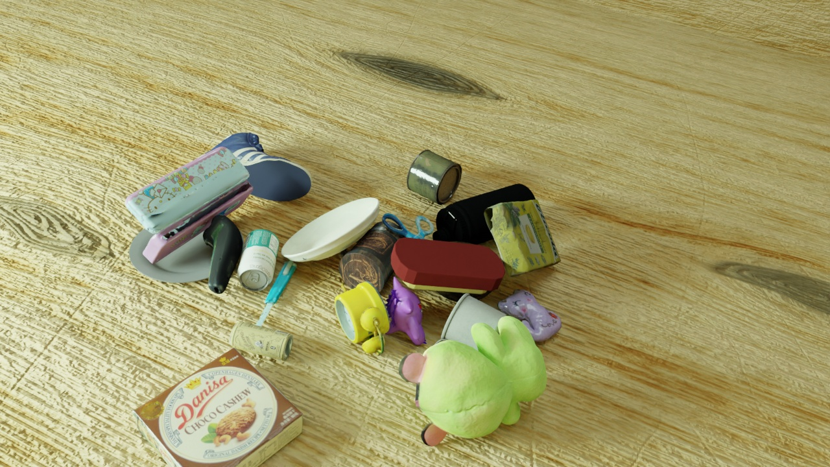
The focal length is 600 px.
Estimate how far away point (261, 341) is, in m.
0.814
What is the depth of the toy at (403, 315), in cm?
87.8
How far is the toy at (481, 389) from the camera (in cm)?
76.2
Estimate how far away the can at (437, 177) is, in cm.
117.9
